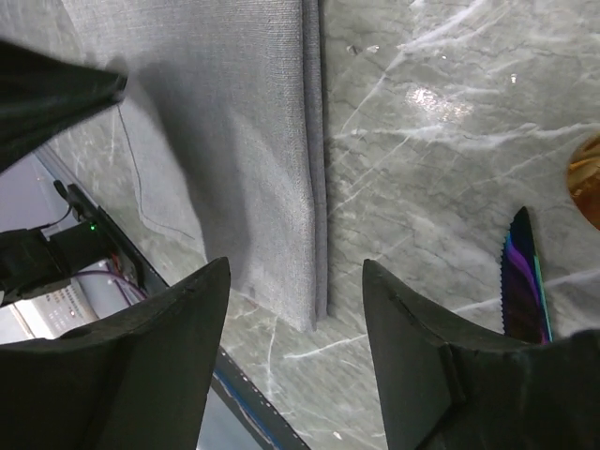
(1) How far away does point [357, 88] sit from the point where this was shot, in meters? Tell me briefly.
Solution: It's roughly 0.164 meters from the lens.
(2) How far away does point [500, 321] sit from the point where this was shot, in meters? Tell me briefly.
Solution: It's roughly 0.164 meters from the lens.
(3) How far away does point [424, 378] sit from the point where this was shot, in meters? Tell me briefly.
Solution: It's roughly 0.068 meters from the lens.
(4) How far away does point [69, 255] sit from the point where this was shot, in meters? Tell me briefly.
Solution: It's roughly 0.503 meters from the lens.
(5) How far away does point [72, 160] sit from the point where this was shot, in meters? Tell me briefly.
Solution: It's roughly 0.531 meters from the lens.
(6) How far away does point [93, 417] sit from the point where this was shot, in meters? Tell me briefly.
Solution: It's roughly 0.061 meters from the lens.
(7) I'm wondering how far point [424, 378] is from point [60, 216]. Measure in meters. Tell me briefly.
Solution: Roughly 0.848 meters in a straight line.
